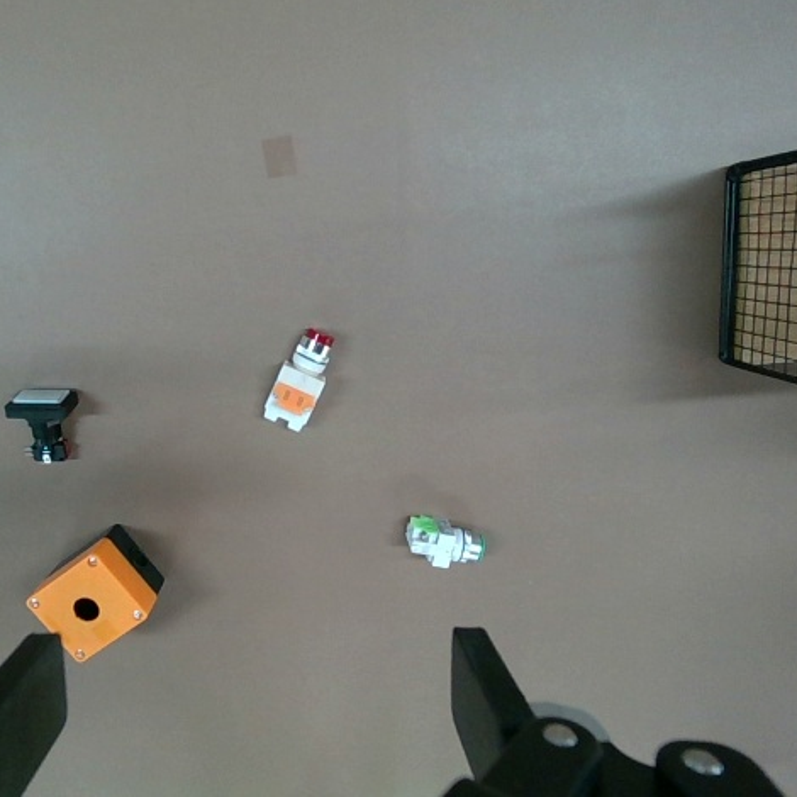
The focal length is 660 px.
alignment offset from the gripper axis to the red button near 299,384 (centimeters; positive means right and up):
(0.6, 4.1)
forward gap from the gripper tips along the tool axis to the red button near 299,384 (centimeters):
37.2
